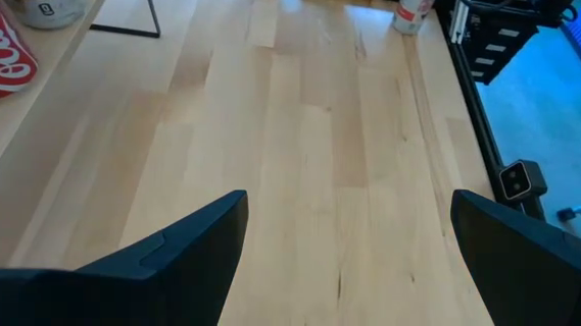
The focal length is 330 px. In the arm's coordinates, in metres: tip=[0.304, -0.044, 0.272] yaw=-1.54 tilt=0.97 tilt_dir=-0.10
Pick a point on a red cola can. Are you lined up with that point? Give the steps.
Red cola can: at (11, 64)
Going straight down, the gripper lands at: (274, 318)
Offset right in the image ≈ -0.218 m
Offset up in the image ≈ 0.139 m
Image right, in the arm's axes = (cos(yaw), sin(yaw)) = (cos(-1.54), sin(-1.54)) = (0.031, -1.000)
Image up, in the arm's axes = (-sin(yaw), cos(yaw)) = (1.000, 0.031)
Move = offset right × image right + offset up × image up = -0.218 × (0.031, -1.000) + 0.139 × (1.000, 0.031) = (0.132, 0.222) m
Goal = tip + move = (0.304, -0.044) + (0.132, 0.222) = (0.436, 0.178) m
Length of the move = √(0.132² + 0.222²) = 0.258 m
Lined up (within 0.02 m)? 0.258 ≥ 0.02, so no
